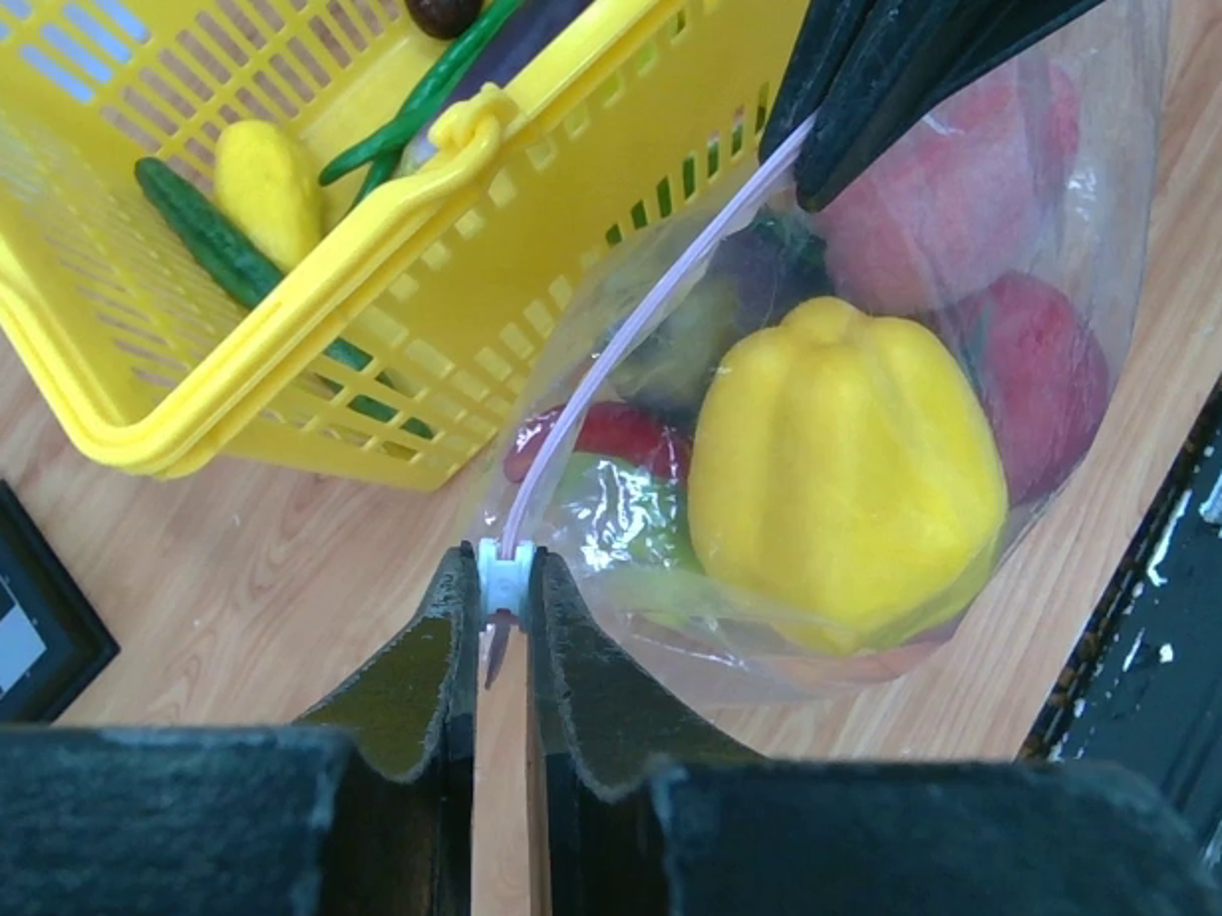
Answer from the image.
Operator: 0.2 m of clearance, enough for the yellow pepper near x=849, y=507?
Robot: Yes
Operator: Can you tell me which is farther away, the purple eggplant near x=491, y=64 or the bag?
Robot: The purple eggplant
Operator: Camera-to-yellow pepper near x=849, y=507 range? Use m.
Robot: 0.198 m
